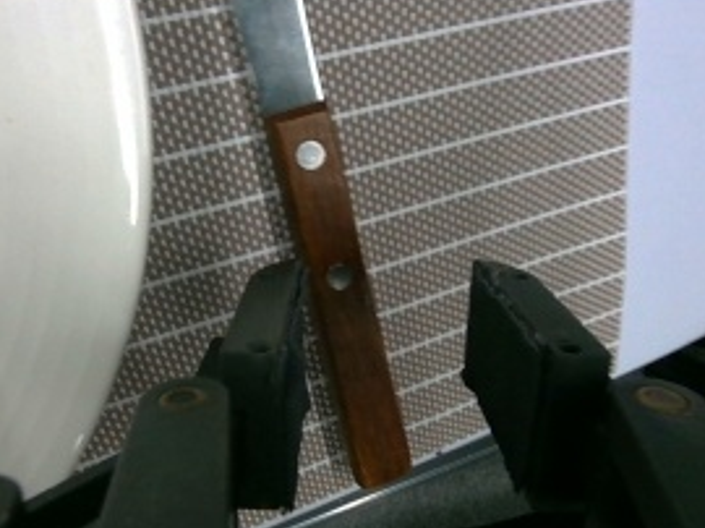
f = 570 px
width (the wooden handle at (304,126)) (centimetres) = 1.2
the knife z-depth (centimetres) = 13.1
